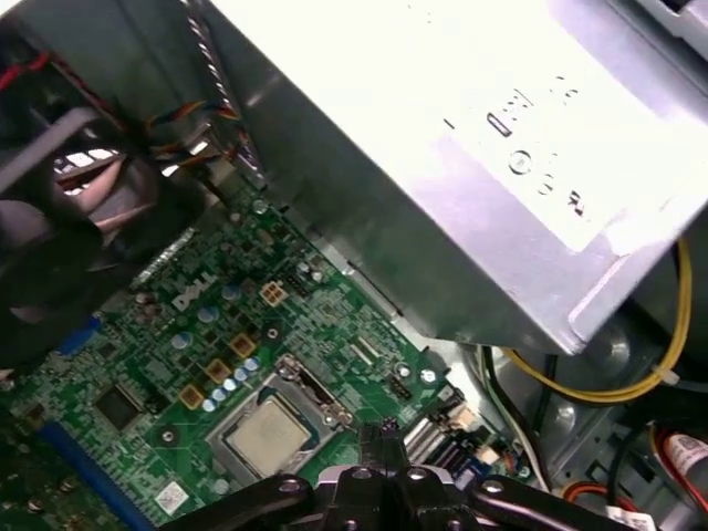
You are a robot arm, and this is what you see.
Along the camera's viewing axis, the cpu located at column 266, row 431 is 9 inches out.
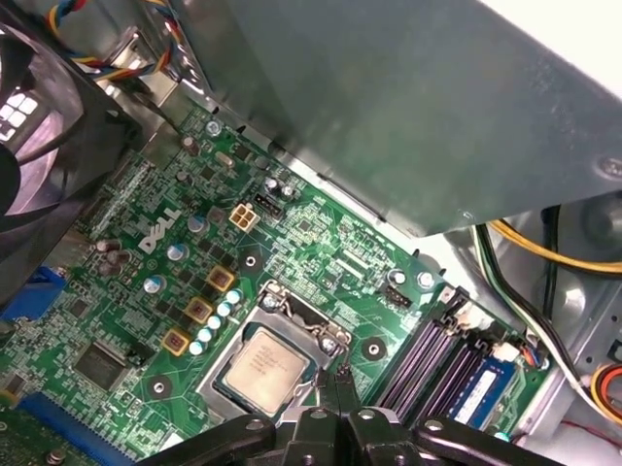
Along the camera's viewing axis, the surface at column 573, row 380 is 7 inches out.
